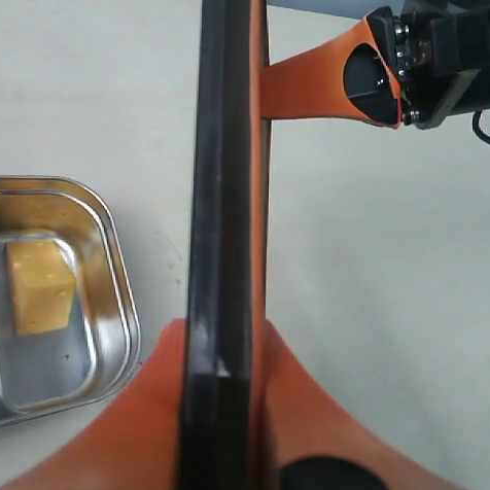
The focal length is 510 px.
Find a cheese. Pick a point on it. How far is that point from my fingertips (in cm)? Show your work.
Where the fingertips would meet: pixel (221, 359), depth ≈ 12.0 cm
Cheese: pixel (42, 287), depth ≈ 32.3 cm
Forward = object depth − fingertip depth = 32.3 − 12.0 = 20.3 cm
Right of the fingertips ≈ -11.1 cm
Down from the fingertips ≈ 0.8 cm
Straight-line distance = √(forward² + right² + down²) = √(20.3² + (-11.1)² + 0.8²) = 23.2 cm
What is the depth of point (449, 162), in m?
0.698
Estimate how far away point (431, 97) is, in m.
0.258
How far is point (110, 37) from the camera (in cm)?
52.9
